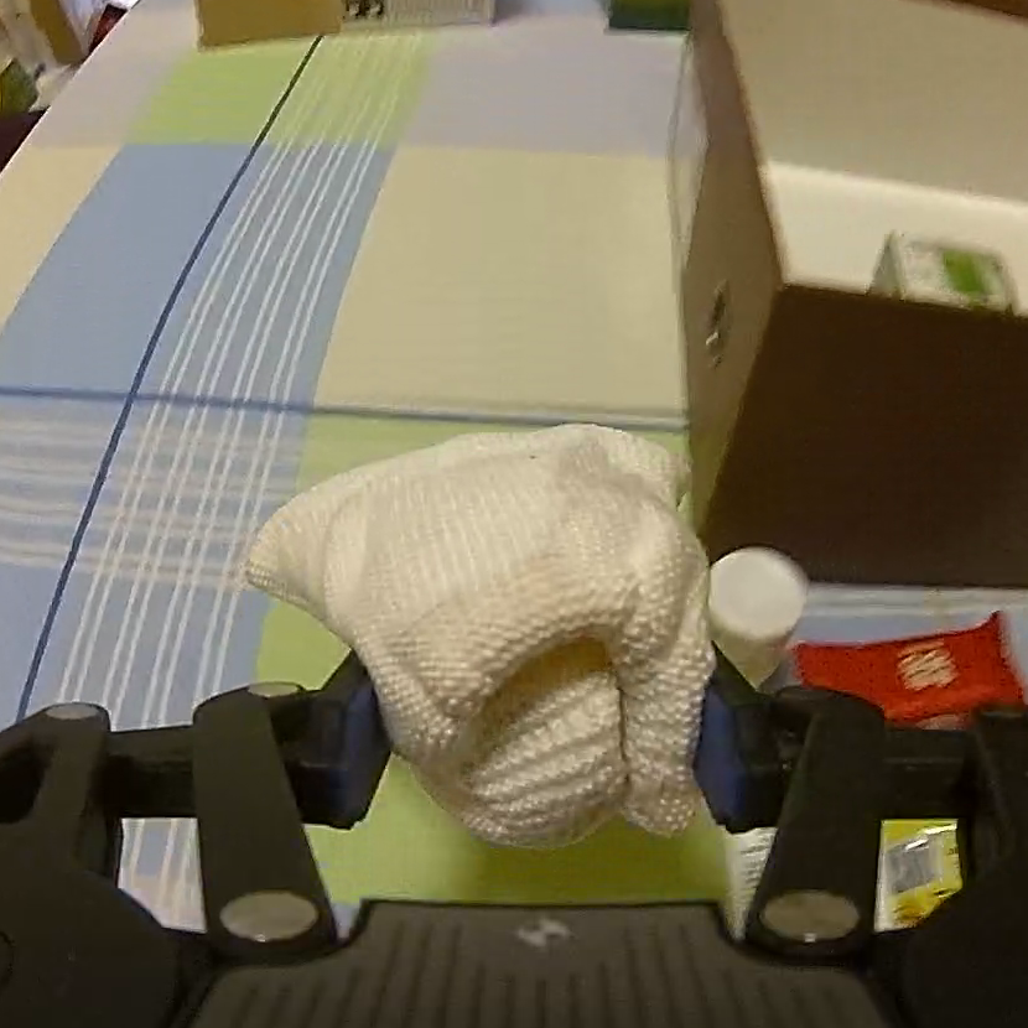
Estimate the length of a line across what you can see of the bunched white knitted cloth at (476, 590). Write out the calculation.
Physical size ≈ 6.5 cm
Edge pixels: (465, 435), (496, 845)
Apparent size = √((496 − 465)² + (845 − 435)²) = 411 px
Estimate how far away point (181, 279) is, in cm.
37.0
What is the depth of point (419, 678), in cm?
11.9
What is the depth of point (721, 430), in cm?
25.5
